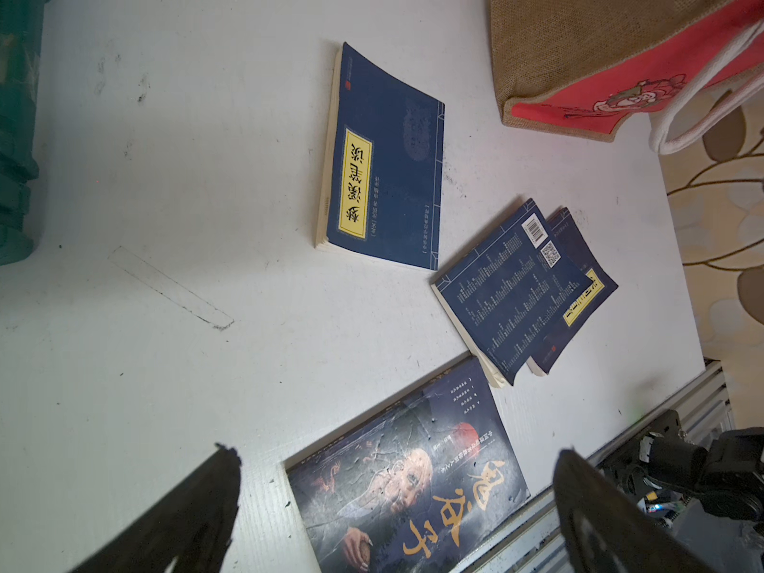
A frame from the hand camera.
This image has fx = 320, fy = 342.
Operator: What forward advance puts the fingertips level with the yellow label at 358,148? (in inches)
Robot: The along-axis distance from the fingertips to the yellow label at 358,148 works out to 10 in.
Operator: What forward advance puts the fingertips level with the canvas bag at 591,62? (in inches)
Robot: The along-axis distance from the fingertips to the canvas bag at 591,62 works out to 14 in.
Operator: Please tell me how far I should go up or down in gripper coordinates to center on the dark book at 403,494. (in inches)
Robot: In the end effector's frame, the vertical correction needed to align with the dark book at 403,494 is 8 in down.
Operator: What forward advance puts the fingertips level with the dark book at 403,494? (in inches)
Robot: The along-axis distance from the fingertips to the dark book at 403,494 works out to 5 in.
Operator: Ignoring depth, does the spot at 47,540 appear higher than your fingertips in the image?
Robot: No.
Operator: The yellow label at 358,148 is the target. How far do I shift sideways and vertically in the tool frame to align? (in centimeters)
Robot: The in-plane displacement from the gripper axis to the yellow label at 358,148 amounts to 4 cm left and 6 cm up.
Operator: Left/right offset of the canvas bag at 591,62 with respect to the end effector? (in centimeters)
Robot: The arm's lateral step to align the jaws with the canvas bag at 591,62 is 21 cm right.
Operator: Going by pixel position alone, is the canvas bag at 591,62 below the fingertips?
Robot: No.
